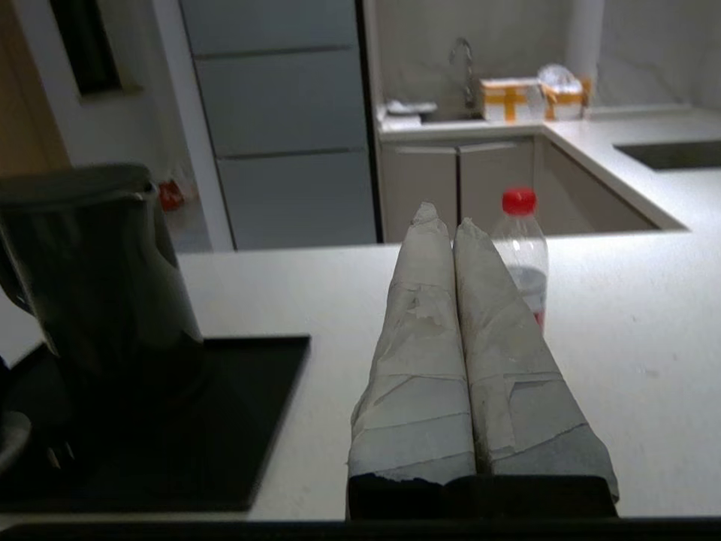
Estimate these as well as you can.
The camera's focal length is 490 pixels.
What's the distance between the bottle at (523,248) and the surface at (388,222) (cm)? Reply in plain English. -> About 166.7 centimetres, straight-line.
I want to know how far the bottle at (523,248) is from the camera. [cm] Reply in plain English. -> The camera is 43.8 centimetres from the bottle at (523,248).
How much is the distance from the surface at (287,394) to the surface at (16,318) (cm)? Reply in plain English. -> ~49.8 centimetres
